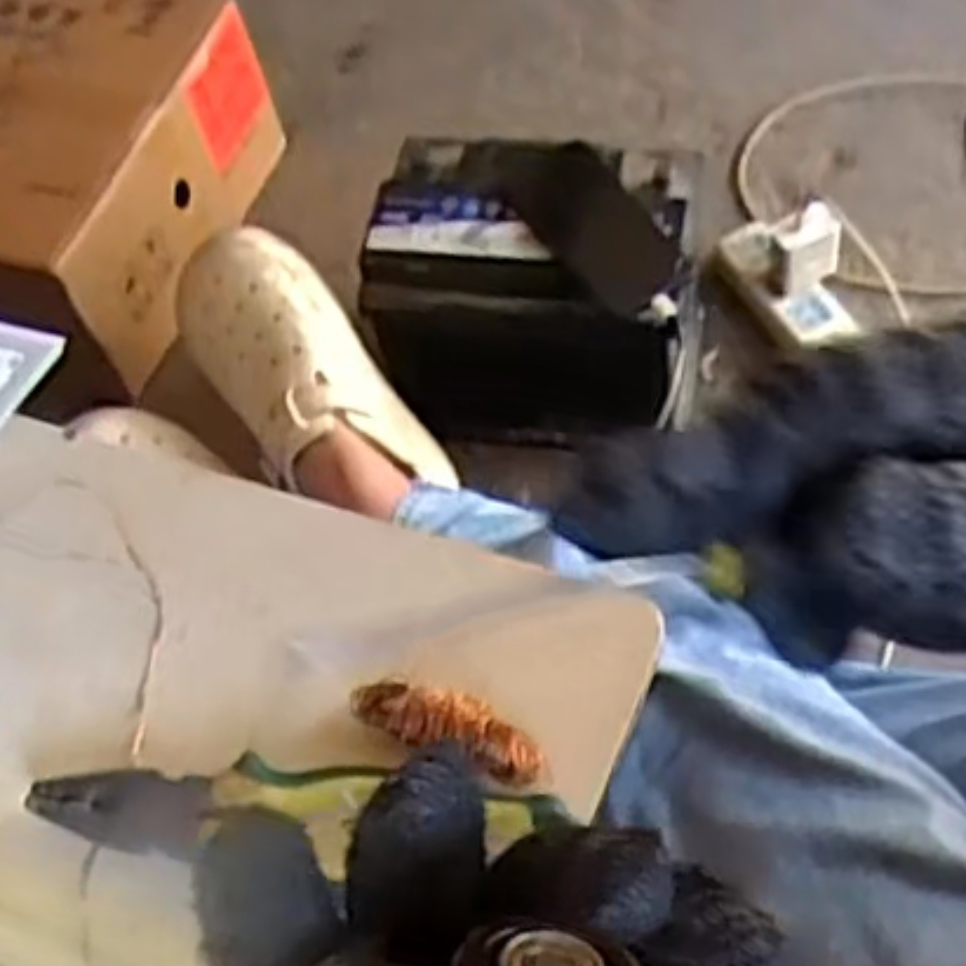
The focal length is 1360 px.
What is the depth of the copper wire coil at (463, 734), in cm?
51.1
